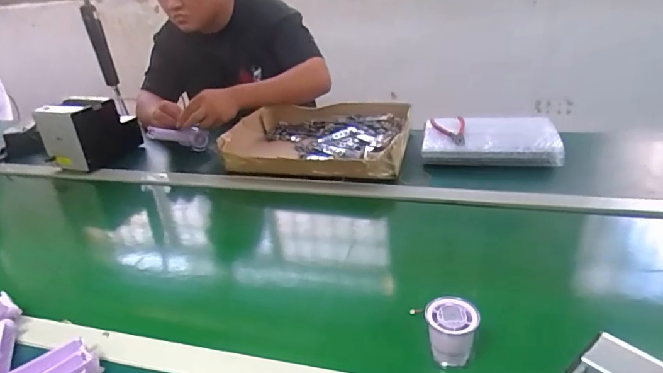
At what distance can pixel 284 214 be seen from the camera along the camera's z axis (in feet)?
9.587

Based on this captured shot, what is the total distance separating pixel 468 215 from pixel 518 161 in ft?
0.555

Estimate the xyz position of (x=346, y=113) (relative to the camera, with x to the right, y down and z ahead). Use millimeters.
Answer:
(38, -186, 1155)

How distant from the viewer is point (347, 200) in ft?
2.947

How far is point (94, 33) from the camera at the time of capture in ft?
3.723

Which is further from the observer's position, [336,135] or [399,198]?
[336,135]

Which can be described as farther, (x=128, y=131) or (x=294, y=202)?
(x=128, y=131)

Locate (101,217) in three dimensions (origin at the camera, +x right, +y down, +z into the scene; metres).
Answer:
(-0.581, 0.079, 1.149)

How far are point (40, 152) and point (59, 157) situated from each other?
0.625 feet

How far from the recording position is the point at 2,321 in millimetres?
597

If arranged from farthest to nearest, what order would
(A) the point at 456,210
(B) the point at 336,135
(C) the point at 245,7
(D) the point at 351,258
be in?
(D) the point at 351,258 → (C) the point at 245,7 → (B) the point at 336,135 → (A) the point at 456,210

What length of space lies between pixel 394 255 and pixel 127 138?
0.753 metres

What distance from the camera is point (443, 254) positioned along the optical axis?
0.917 meters

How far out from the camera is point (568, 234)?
812 mm

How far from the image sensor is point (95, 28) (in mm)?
1135

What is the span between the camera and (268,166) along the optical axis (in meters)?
0.947

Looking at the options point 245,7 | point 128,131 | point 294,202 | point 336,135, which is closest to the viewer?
point 294,202

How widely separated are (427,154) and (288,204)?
0.307 metres

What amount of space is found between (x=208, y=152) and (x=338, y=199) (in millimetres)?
403

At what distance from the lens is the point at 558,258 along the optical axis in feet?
2.810

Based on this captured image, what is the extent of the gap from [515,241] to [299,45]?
885 mm

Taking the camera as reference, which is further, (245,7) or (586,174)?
(245,7)

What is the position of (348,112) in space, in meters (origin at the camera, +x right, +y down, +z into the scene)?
(0.042, -0.187, 1.152)
